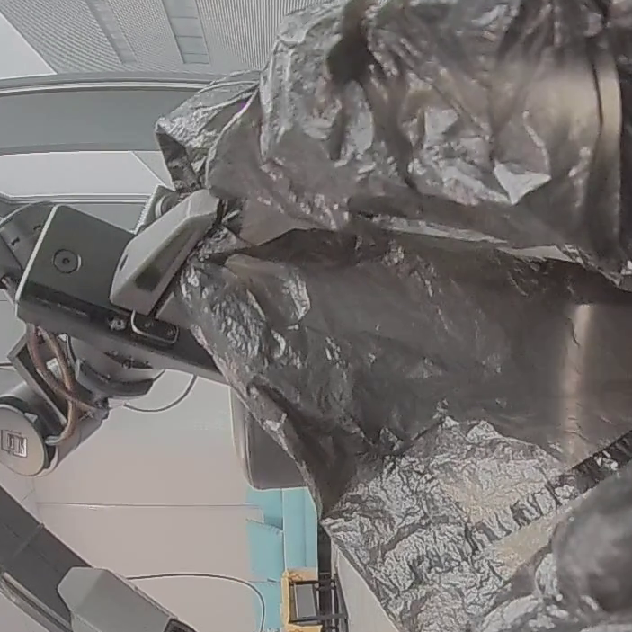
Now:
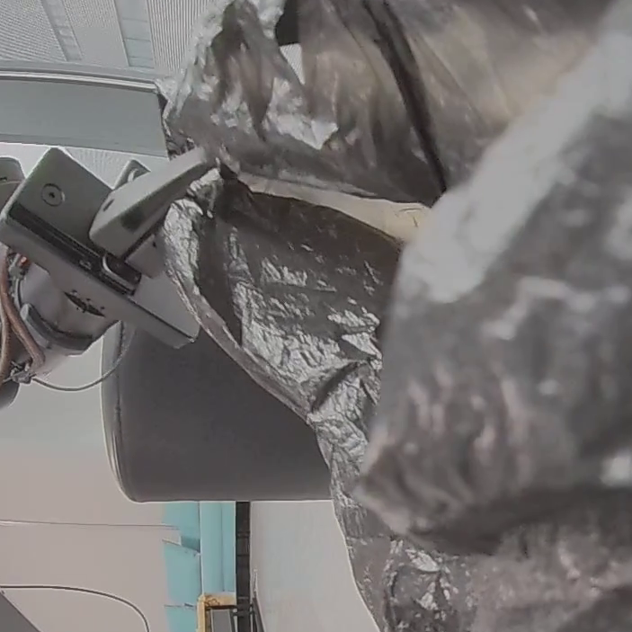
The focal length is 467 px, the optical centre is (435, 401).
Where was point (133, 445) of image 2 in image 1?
[258, 437]
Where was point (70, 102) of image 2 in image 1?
[146, 109]
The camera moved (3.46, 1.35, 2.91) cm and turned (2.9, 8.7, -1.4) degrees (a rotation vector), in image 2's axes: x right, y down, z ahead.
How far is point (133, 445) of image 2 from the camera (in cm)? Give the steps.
In image 1: (258, 437)
Lens distortion: too large to triangulate
Depth by eye ~ 34.9 cm
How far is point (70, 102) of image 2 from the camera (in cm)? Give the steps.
In image 1: (146, 109)
Lens distortion: too large to triangulate
Depth by eye ~ 78.8 cm
